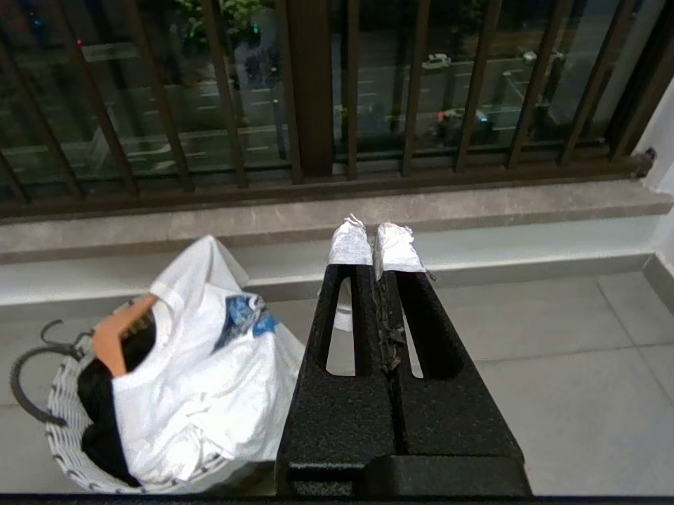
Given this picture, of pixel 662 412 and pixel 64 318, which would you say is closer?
pixel 662 412

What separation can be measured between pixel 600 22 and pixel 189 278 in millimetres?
973

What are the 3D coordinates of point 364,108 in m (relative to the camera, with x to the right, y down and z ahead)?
(0.061, -0.320, 1.003)

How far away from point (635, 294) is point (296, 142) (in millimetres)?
1012

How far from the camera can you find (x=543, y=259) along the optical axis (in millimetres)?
1251

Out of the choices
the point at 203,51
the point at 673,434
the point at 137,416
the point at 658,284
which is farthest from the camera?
the point at 658,284

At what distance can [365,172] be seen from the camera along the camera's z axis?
1113mm

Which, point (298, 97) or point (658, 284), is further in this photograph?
point (658, 284)

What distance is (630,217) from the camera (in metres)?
1.17

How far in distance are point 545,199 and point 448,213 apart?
24.6cm

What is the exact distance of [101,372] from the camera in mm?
809

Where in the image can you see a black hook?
(32, 365)

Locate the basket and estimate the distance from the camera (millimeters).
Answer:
(65,438), 729 millimeters

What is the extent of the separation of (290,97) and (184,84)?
224 mm

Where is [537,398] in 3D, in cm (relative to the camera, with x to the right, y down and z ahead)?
(47.5, 34.4, 107.2)

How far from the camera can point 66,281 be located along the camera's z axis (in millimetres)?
1183

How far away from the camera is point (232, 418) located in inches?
27.28

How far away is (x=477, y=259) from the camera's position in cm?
124.5

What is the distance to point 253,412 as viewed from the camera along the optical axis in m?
0.69
